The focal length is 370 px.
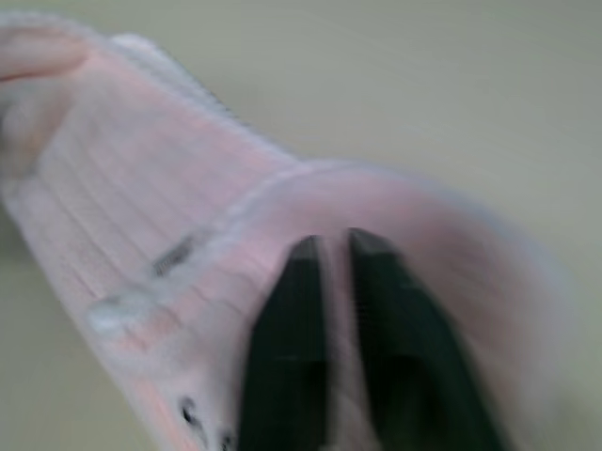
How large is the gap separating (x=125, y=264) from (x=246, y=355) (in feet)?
0.261

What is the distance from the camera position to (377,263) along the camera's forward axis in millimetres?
75

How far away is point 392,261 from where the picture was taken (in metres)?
0.076

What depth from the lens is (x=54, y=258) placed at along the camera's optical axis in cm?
15.0

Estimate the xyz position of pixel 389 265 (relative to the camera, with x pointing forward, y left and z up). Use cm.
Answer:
(7.4, -1.9, -0.8)

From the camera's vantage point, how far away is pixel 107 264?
0.421 ft

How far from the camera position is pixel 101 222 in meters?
0.153

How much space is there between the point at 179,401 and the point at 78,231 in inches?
3.75

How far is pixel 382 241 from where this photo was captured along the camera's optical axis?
0.087 metres

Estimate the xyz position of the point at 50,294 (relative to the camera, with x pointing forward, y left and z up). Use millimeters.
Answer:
(146, 98, -27)

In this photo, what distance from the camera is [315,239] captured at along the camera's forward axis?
8.9cm

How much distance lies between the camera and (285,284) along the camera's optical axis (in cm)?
7.4

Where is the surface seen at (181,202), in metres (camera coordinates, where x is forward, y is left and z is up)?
(0.149, 0.046, 0.010)

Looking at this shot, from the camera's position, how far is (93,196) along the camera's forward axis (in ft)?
0.535
